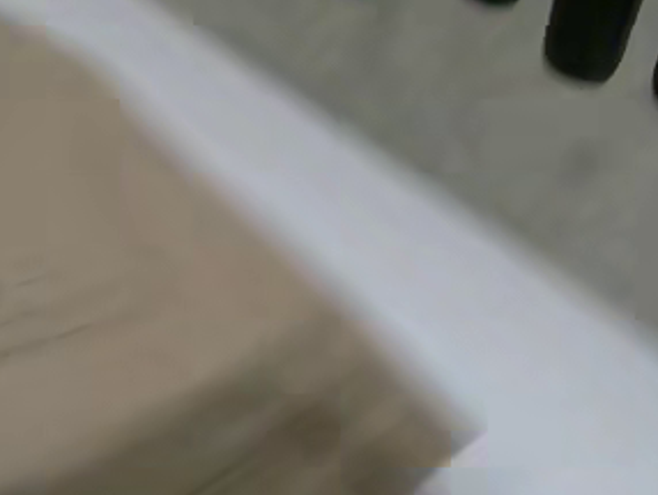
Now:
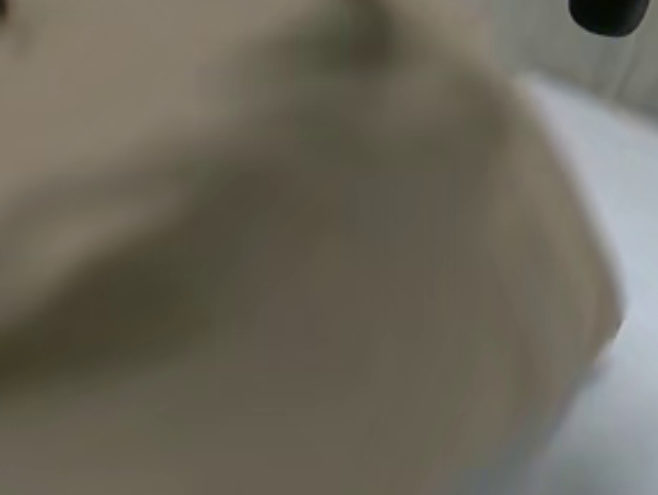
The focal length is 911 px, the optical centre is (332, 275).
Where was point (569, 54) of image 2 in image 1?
[261, 39]
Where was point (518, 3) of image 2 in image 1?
out of view
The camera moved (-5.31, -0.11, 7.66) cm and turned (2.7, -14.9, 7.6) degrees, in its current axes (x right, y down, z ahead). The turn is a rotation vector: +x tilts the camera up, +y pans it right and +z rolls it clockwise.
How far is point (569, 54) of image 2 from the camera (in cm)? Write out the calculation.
In image 1: (261, 39)
Lens distortion: small
Without the rotation = (261, 39) rotated by (-2.7, 14.9, -7.6) degrees = (471, 78)
Parallax in x = 471 - 569 = -98 px
Pixels from centre = 471 - 332 = 139 px
Depth = (focal length × move right - pixels from centre × move ahead) / parallax = (911 × (-5.31) - 139 × 7.66) / (-98) = (-4837.41 - 1064.74) / (-98) = -5902.15 / (-98) = 60.2 cm
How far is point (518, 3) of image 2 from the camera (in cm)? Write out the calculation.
In image 1: out of view, so can't triangulate
Depth by eye ≈ 60.3 cm
